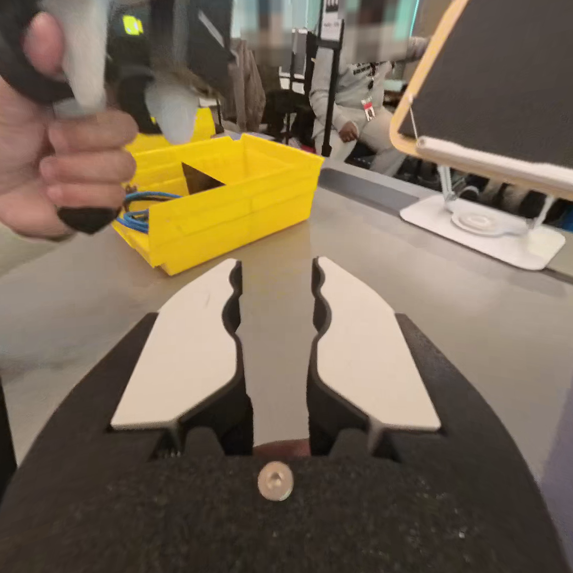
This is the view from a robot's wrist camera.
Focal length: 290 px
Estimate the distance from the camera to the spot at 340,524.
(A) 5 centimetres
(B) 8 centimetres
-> (A)
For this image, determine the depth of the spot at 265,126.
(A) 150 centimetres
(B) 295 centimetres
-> (B)
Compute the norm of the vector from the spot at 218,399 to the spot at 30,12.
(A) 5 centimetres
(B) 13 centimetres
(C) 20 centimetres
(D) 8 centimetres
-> (C)
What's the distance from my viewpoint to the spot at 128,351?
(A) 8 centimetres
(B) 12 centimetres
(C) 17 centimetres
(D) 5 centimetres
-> (A)
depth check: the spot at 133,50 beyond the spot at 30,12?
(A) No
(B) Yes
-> (B)
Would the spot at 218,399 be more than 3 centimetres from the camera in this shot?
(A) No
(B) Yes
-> (B)
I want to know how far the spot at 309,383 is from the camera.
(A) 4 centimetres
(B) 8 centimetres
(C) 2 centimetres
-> (B)
